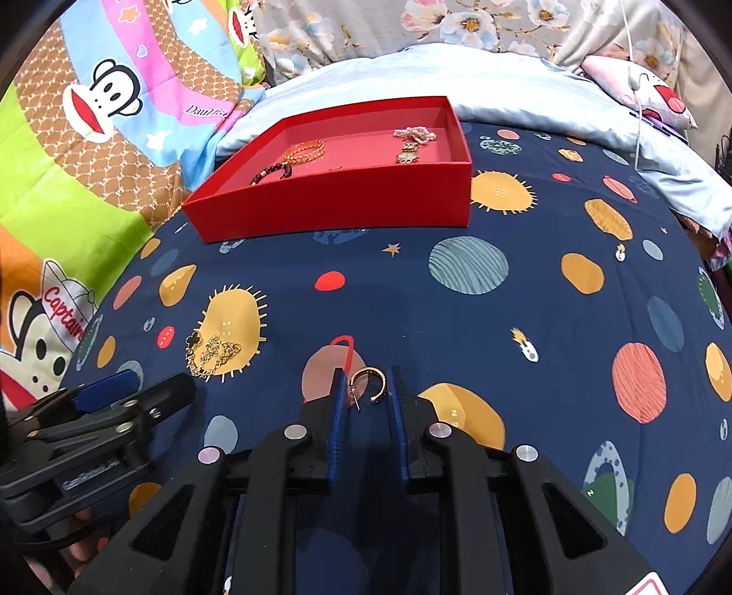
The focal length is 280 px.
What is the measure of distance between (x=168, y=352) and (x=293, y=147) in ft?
1.013

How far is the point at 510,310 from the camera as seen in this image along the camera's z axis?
14.2cm

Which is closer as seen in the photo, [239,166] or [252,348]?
[252,348]

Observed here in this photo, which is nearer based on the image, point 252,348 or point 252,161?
point 252,348

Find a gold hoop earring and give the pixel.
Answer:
(369, 383)

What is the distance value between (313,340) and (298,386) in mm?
27

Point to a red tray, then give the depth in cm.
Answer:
[338,201], 18.9 cm

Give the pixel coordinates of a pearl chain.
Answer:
[412, 136]

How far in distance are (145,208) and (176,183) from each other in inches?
2.84

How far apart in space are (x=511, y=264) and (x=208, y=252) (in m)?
0.253

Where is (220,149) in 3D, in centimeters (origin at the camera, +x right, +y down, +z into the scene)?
(-25.9, -26.7, 41.1)

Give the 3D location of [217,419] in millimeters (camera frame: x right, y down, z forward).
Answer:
(-83, 67, 133)

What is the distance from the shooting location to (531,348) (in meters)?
0.126

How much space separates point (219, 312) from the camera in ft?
0.592

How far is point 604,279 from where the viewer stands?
14.0 cm

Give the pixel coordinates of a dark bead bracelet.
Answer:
(274, 172)

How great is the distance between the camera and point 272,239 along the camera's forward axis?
0.734 ft

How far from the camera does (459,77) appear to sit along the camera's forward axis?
0.477m

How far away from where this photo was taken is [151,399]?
0.329 feet

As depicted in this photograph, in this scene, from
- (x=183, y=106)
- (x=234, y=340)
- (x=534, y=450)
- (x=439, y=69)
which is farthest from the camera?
(x=439, y=69)

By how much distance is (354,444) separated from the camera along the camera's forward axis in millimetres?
116

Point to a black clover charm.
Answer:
[193, 339]

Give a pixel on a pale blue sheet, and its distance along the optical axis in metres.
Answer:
(549, 100), 0.342 metres
